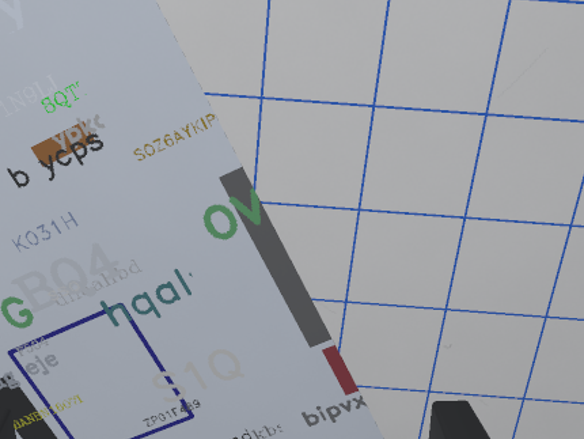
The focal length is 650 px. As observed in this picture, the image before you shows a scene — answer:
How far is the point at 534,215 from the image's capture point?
178mm

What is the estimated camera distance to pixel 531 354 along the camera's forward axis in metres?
0.196

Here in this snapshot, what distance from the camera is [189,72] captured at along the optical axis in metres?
0.159

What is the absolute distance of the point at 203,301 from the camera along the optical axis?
18.5 centimetres

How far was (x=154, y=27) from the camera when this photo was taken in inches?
6.07

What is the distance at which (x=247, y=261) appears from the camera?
0.181 meters

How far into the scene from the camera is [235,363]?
0.194m

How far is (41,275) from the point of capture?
180 mm

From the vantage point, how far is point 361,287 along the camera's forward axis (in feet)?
0.608
